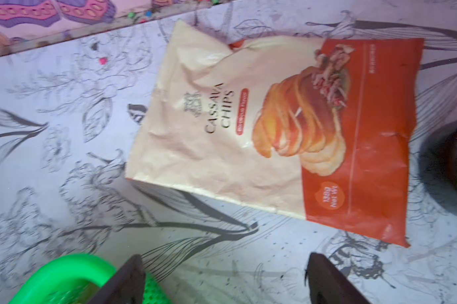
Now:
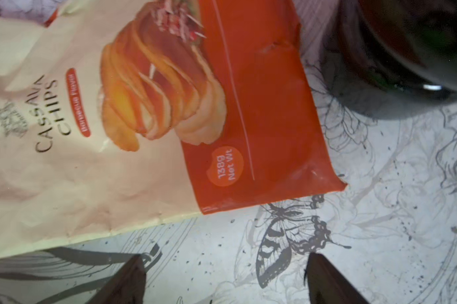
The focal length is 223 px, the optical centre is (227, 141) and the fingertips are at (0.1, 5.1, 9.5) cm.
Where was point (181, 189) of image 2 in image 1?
[295, 197]
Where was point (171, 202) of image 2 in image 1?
[286, 201]
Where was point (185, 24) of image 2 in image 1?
[334, 92]
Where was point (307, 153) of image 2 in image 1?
[390, 213]
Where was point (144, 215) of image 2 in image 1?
[266, 202]
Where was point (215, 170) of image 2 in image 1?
[322, 195]
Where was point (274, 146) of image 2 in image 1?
[369, 199]
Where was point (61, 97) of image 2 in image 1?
[234, 104]
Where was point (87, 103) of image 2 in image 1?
[248, 115]
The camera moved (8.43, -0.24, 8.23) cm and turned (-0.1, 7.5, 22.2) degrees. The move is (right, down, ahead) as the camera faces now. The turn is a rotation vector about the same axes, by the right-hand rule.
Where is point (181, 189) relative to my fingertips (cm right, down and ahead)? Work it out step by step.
Match in image 1: (295, 197)
Lens distortion: small
With the camera's turn undone = (295, 197) rotated by (0.1, -7.5, -22.2) degrees = (280, 171)
Shift in x = 280 - 181 = 99 px
Pixels from centre = 280 - 227 = 53 px
Depth = (focal length * move right - pixels from centre * move ahead) / shift = (223 * 8.43 - 53 * 8.23) / 99 = (1879.89 - 436.19) / 99 = 1443.7 / 99 = 14.6 cm
Right of the camera: about -2.9 cm
Down from the camera: about 2.9 cm
From the fingertips = (right, down, depth) - fingertips = (-2.9, 2.9, 14.6) - (0.1, 5.1, 9.5) = (-3.0, -2.2, 5.1) cm
Would the fingertips close on that exact spot? no
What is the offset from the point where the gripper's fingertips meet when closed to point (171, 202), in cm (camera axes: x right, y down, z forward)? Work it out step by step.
Match in image 1: (286, 201)
Lens distortion: small
With the camera's turn undone = (286, 201) rotated by (0.1, -7.5, -22.2) degrees = (274, 178)
Shift in x = 274 - 171 = 103 px
Pixels from centre = 274 - 227 = 47 px
Depth = (focal length * move right - pixels from centre * move ahead) / shift = (223 * 8.43 - 47 * 8.23) / 103 = (1879.89 - 386.81) / 103 = 1493.08 / 103 = 14.5 cm
Right of the camera: about -3.6 cm
Down from the camera: about 3.7 cm
From the fingertips = (right, down, depth) - fingertips = (-3.6, 3.7, 14.5) - (0.1, 5.1, 9.5) = (-3.7, -1.4, 5.0) cm
Would the fingertips close on that exact spot? no
